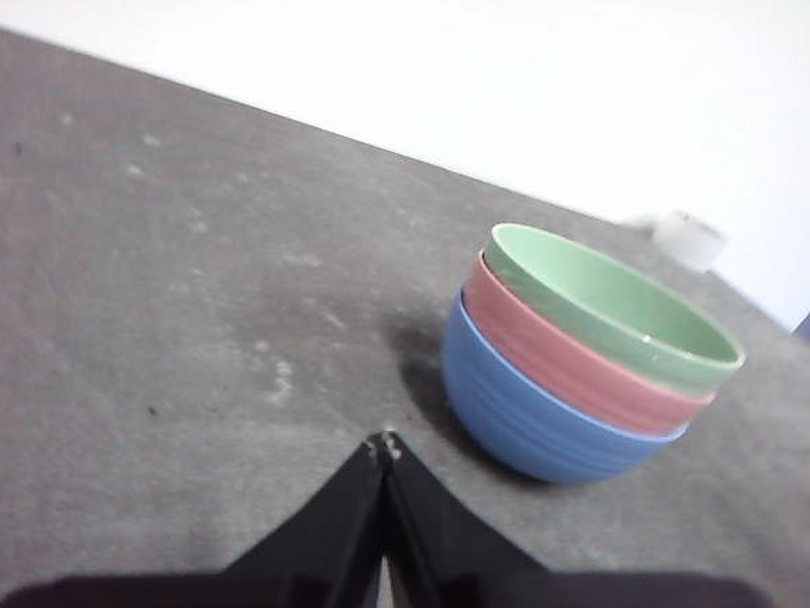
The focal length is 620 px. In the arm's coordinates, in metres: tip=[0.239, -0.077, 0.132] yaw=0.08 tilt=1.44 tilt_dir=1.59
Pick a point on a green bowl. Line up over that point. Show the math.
Green bowl: pixel (612, 304)
Where the gripper would land: below the image
Offset right in the image ≈ 0.180 m
Offset up in the image ≈ 0.271 m
Image right, in the arm's axes = (cos(yaw), sin(yaw)) = (cos(0.08), sin(0.08)) = (0.997, 0.080)
Image up, in the arm's axes = (-sin(yaw), cos(yaw)) = (-0.080, 0.997)
Move = offset right · image right + offset up · image up = 0.180 · (0.997, 0.080) + 0.271 · (-0.080, 0.997) = (0.158, 0.285) m
Target = tip + move = (0.239, -0.077) + (0.158, 0.285) = (0.397, 0.208) m
Length of the move = √(0.158² + 0.285²) = 0.326 m
Lined up to begin with (within 0.02 m)? 0.326 ≥ 0.02, so no
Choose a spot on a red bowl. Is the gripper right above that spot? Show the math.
Red bowl: pixel (564, 364)
Where the gripper would land: below the image
Offset right in the image ≈ 0.105 m
Offset up in the image ≈ 0.145 m
Image right, in the arm's axes = (cos(yaw), sin(yaw)) = (cos(0.08), sin(0.08)) = (0.997, 0.080)
Image up, in the arm's axes = (-sin(yaw), cos(yaw)) = (-0.080, 0.997)
Move = offset right · image right + offset up · image up = 0.105 · (0.997, 0.080) + 0.145 · (-0.080, 0.997) = (0.093, 0.153) m
Target = tip + move = (0.239, -0.077) + (0.093, 0.153) = (0.332, 0.076) m
Length of the move = √(0.093² + 0.153²) = 0.179 m
Lined up (within 0.02 m)? 0.179 ≥ 0.02, so no
